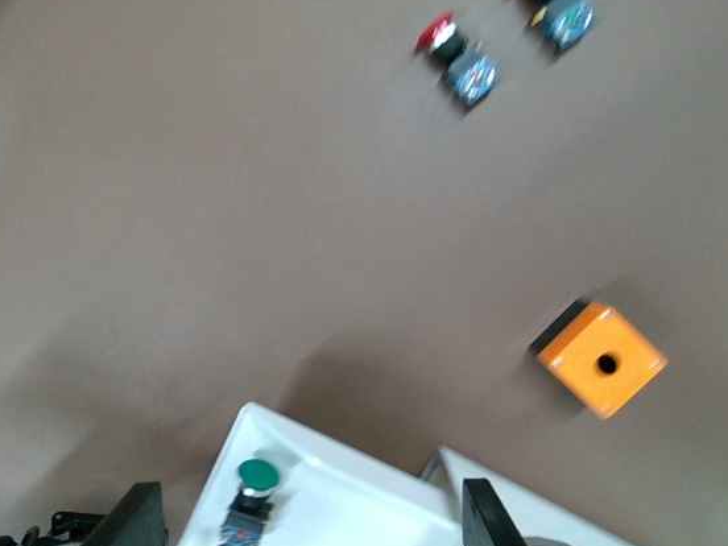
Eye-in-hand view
What width must the gripper clear to close on the orange box? Spell it out.
=> four inches
Estimate the camera's range to the orange box. Spell it out.
=> eighteen inches
Kindly provide the distance between the orange box near (590, 348) and the green button near (259, 474). Spell it out.
=> twelve inches
I want to know how far the green button is from the camera. Spell it out.
=> eighteen inches
